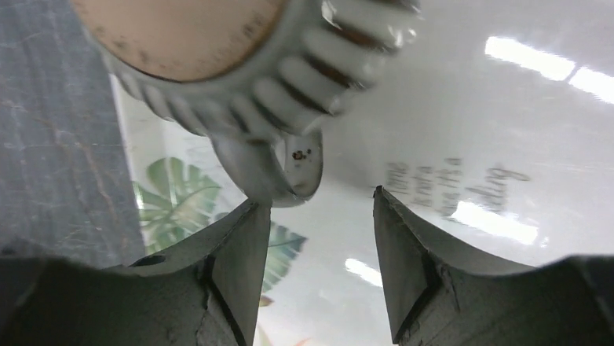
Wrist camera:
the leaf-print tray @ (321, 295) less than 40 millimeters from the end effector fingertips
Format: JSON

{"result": false}

